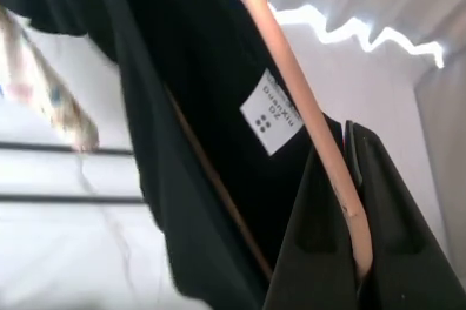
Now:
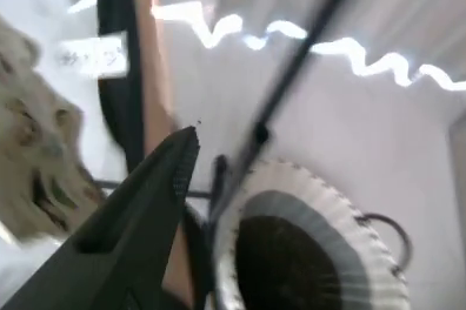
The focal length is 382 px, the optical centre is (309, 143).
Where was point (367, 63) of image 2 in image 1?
[329, 29]
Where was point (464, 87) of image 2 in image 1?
[428, 50]
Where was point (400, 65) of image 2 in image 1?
[362, 30]
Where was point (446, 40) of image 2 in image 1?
out of view
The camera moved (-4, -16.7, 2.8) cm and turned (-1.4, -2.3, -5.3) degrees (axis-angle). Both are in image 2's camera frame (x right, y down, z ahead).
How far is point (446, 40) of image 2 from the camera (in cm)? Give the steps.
Same point in image 1: out of view, so can't triangulate
Depth by eye: about 138.4 cm
